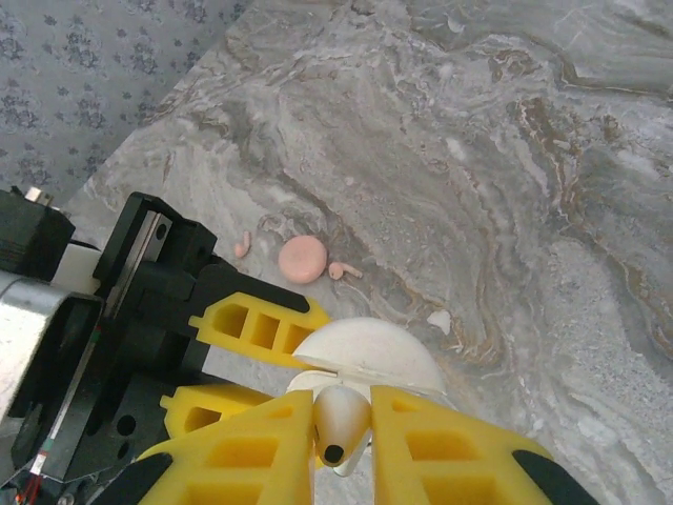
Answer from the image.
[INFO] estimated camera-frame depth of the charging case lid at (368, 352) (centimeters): 11.8
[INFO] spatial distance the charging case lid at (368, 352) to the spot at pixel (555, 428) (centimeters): 25.3
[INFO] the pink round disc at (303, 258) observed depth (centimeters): 40.2
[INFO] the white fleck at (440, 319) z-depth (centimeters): 35.4
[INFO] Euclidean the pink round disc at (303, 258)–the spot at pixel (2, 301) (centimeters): 32.7
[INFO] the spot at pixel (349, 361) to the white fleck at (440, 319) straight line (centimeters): 25.3
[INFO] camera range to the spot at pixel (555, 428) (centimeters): 29.6
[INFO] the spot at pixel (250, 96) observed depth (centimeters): 55.3
